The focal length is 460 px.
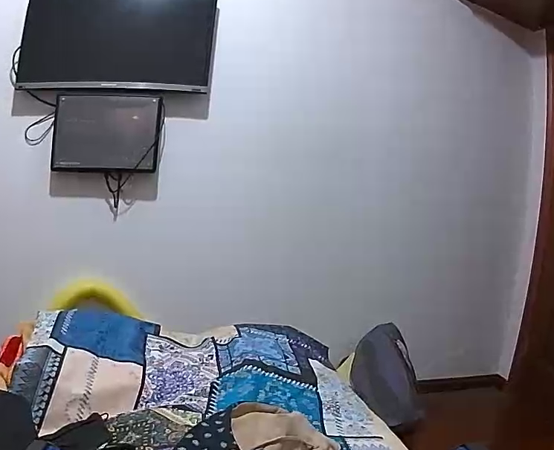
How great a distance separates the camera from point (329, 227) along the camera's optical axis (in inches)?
75.05

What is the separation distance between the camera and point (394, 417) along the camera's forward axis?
1658 mm

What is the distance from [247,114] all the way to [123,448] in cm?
141.3

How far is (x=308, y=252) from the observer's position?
1.89m

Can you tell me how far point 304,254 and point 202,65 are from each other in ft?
2.83

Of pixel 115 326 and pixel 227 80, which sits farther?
pixel 227 80

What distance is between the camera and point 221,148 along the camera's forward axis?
1750 millimetres

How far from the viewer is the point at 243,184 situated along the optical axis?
1788 millimetres

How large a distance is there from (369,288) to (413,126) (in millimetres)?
763

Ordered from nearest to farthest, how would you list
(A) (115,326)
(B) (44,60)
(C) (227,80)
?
(A) (115,326)
(B) (44,60)
(C) (227,80)

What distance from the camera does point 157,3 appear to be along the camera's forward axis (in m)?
1.57

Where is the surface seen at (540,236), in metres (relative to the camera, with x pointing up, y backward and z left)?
(-0.002, -2.128, -1.388)

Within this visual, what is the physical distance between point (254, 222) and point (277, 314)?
1.306ft

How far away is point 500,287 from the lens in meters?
2.22

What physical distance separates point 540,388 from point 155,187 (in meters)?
2.06

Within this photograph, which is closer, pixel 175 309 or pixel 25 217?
pixel 25 217

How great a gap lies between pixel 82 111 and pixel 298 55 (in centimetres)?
87.1

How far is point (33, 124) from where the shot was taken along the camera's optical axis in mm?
1540

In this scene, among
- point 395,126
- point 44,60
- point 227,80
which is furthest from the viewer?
point 395,126

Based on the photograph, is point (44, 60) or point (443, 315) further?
point (443, 315)

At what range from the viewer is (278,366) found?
0.92 metres

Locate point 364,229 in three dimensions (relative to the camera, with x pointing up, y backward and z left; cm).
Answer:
(-1.3, -195.2, -37.4)

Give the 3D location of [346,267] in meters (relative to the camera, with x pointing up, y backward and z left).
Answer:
(-0.178, -1.945, -0.297)
